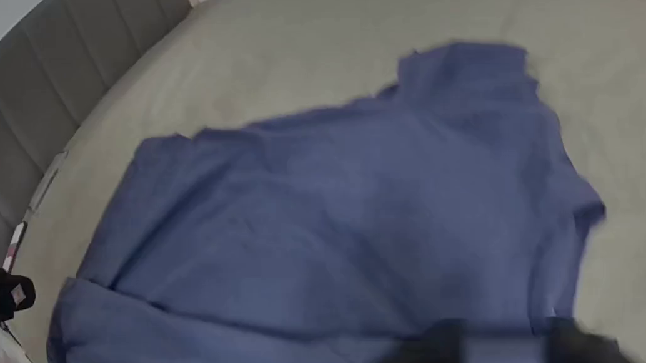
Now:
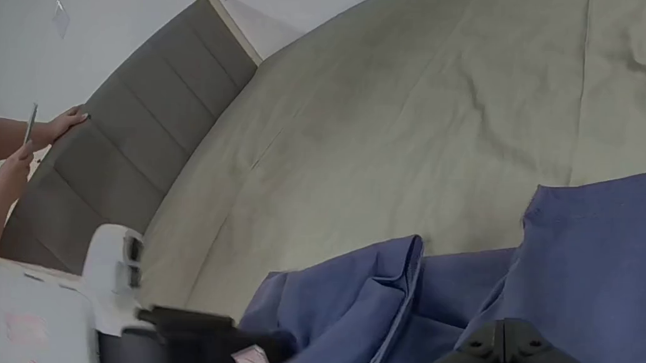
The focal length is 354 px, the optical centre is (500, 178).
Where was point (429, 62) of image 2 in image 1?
[342, 59]
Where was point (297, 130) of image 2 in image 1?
[209, 96]
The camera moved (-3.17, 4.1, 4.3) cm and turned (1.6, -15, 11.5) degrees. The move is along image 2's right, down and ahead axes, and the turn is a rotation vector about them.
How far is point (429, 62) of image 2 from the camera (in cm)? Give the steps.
In image 1: (342, 59)
Lens distortion: too large to triangulate
Estimated depth ~ 48.5 cm
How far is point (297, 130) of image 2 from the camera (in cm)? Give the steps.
In image 1: (209, 96)
Lens distortion: too large to triangulate
Estimated depth ~ 50.9 cm
